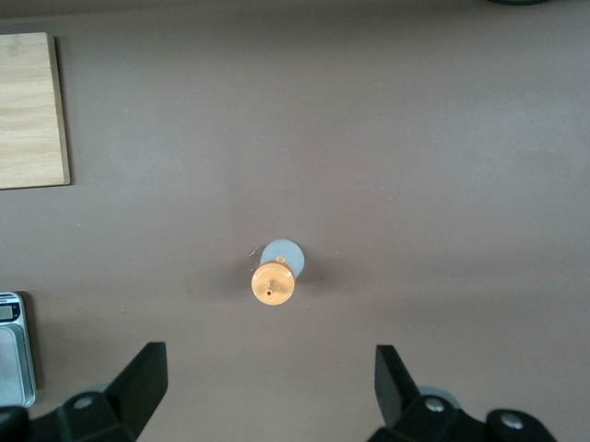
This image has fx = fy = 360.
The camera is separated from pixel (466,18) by 55.4 centimetres.
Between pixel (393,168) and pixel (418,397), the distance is 50.0 centimetres.
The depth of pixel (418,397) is 11.2 centimetres.
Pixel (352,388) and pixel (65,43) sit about 74.7 centimetres from each other.
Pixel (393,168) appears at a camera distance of 57.7 centimetres.
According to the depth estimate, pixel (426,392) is 60.6 centimetres from the camera.
